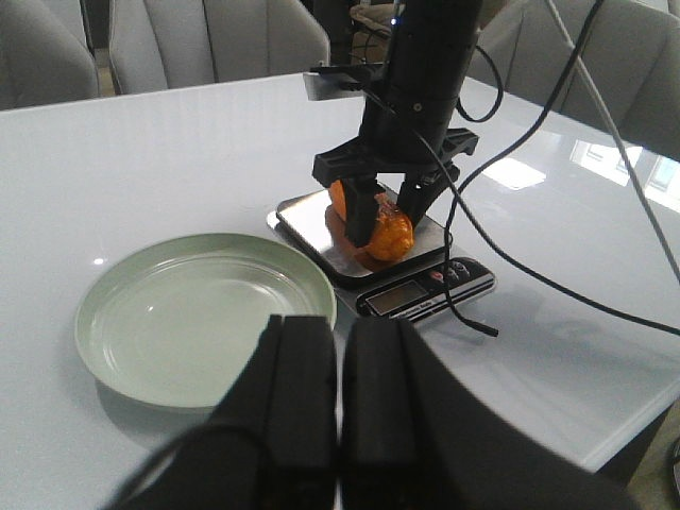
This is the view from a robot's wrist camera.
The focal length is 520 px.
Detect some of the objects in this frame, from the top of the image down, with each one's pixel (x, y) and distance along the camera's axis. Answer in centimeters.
1. gray chair: [155, 45]; 110.2 cm
2. gray chair: [631, 54]; 103.6 cm
3. gray chair: [43, 62]; 95.4 cm
4. digital kitchen scale: [412, 288]; 46.1 cm
5. light green plate: [174, 323]; 42.6 cm

